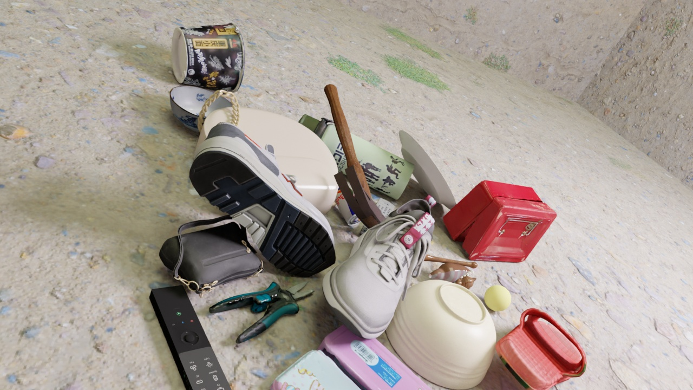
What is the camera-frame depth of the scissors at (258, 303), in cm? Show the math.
Edge pixels: (209, 311), (313, 290)
Real size across the line of sight ≈ 12.2 cm
Size in pixels = √((313 - 209)² + (311 - 290)²) = 106 px
Focal length ≈ 500 px
Distance = focal length × real size / size in pixels = 500 × 12.2 / 106 = 57.5 cm
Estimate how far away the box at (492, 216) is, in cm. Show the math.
Edge pixels: (468, 258), (536, 193)
Real size across the line of sight ≈ 17.3 cm
Size in pixels = √((536 - 468)² + (258 - 193)²) = 94 px
Distance = focal length × real size / size in pixels = 500 × 17.3 / 94 = 92.0 cm
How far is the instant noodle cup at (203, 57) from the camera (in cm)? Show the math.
Edge pixels: (171, 56), (244, 57)
Real size across the line of sight ≈ 14.4 cm
Size in pixels = √((244 - 171)² + (57 - 56)²) = 73 px
Distance = focal length × real size / size in pixels = 500 × 14.4 / 73 = 98.6 cm
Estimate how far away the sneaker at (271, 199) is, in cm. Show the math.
Edge pixels: (204, 140), (332, 264)
Real size across the line of sight ≈ 22.3 cm
Size in pixels = √((332 - 204)² + (264 - 140)²) = 178 px
Distance = focal length × real size / size in pixels = 500 × 22.3 / 178 = 62.6 cm
